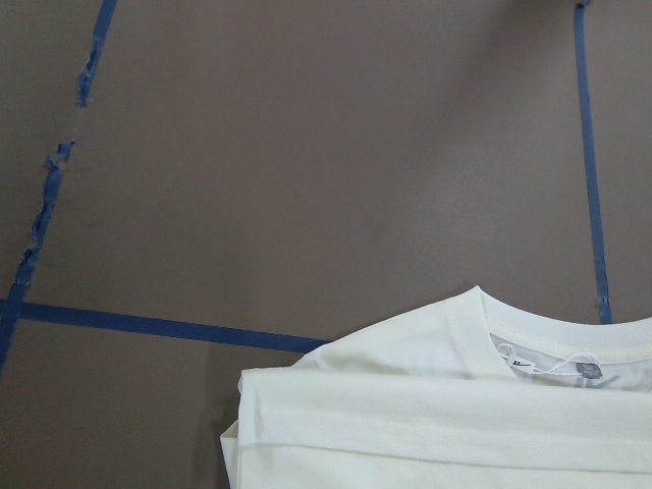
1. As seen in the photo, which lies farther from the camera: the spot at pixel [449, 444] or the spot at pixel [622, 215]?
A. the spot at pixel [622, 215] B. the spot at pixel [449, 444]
A. the spot at pixel [622, 215]
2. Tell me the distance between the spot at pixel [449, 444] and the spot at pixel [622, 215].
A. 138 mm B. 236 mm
B. 236 mm
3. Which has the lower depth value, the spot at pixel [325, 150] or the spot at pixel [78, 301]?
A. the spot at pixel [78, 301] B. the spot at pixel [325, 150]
A. the spot at pixel [78, 301]
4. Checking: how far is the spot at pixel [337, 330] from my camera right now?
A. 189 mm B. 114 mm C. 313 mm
C. 313 mm
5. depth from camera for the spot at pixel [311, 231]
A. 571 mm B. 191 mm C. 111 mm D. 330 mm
D. 330 mm
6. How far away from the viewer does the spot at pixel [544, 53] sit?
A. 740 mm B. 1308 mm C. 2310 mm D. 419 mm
D. 419 mm
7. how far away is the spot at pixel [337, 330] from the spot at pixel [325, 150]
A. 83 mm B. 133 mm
B. 133 mm
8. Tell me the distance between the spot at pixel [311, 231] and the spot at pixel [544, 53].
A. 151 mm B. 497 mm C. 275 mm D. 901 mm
C. 275 mm
